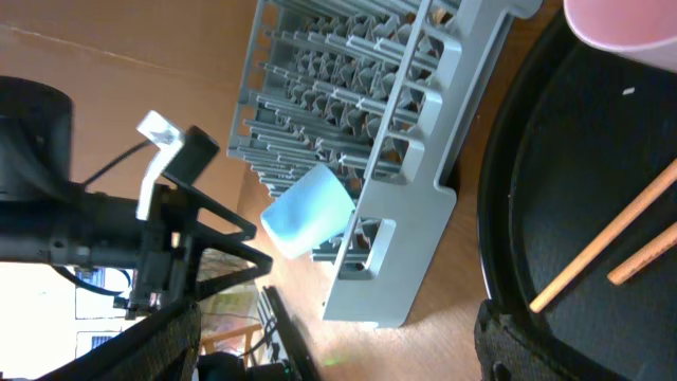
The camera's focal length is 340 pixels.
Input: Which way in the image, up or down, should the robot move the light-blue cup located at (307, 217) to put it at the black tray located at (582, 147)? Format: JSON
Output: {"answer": "up"}
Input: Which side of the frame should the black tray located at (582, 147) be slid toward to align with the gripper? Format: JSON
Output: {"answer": "left"}
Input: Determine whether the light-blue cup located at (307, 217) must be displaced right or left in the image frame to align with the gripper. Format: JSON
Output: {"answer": "right"}
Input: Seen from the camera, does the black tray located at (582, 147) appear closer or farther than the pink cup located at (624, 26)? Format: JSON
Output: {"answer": "farther"}
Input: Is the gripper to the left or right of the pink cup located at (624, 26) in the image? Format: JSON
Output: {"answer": "left"}
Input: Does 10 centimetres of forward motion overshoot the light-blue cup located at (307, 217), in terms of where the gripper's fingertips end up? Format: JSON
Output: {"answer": false}
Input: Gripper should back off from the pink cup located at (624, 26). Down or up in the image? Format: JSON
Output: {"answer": "down"}
